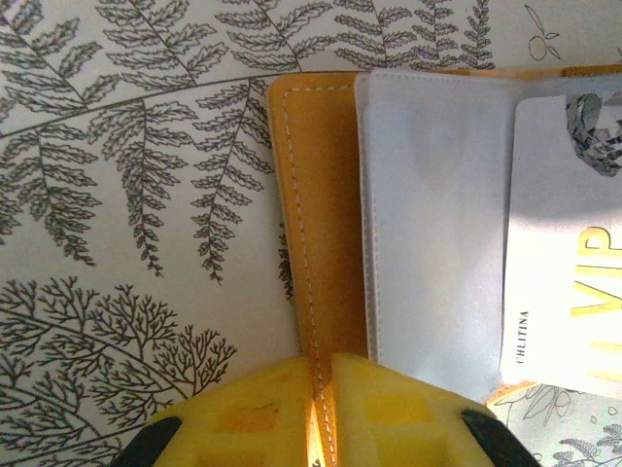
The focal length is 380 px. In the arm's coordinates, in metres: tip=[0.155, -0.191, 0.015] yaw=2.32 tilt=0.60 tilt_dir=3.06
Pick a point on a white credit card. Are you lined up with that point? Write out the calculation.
White credit card: pixel (570, 263)
Going straight down, the gripper lands at: (315, 368)
Error right in the image ≈ 0.066 m
Error up in the image ≈ 0.024 m
Image right, in the arm's axes = (cos(yaw), sin(yaw)) = (cos(2.32), sin(2.32)) = (-0.681, 0.732)
Image up, in the arm's axes = (-sin(yaw), cos(yaw)) = (-0.732, -0.681)
Move = error right × image right + error up × image up = 0.066 × (-0.681, 0.732) + 0.024 × (-0.732, -0.681) = (-0.063, 0.032) m
New position = tip + move = (0.155, -0.191) + (-0.063, 0.032) = (0.092, -0.159) m
Distance to move = √((-0.063)² + 0.032²) = 0.071 m
Lined up (within 0.02 m)? 0.071 ≥ 0.02, so no
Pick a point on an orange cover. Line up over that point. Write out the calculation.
Orange cover: pixel (315, 215)
Going straight down, the gripper lands at: (315, 368)
Error right in the image ≈ -0.002 m
Error up in the image ≈ 0.039 m
Image right, in the arm's axes = (cos(yaw), sin(yaw)) = (cos(2.32), sin(2.32)) = (-0.681, 0.732)
Image up, in the arm's axes = (-sin(yaw), cos(yaw)) = (-0.732, -0.681)
Move = error right × image right + error up × image up = -0.002 × (-0.681, 0.732) + 0.039 × (-0.732, -0.681) = (-0.027, -0.028) m
New position = tip + move = (0.155, -0.191) + (-0.027, -0.028) = (0.128, -0.219) m
Distance to move = √((-0.027)² + (-0.028)²) = 0.039 m
Lined up before moving (within 0.02 m)? 0.039 ≥ 0.02, so no
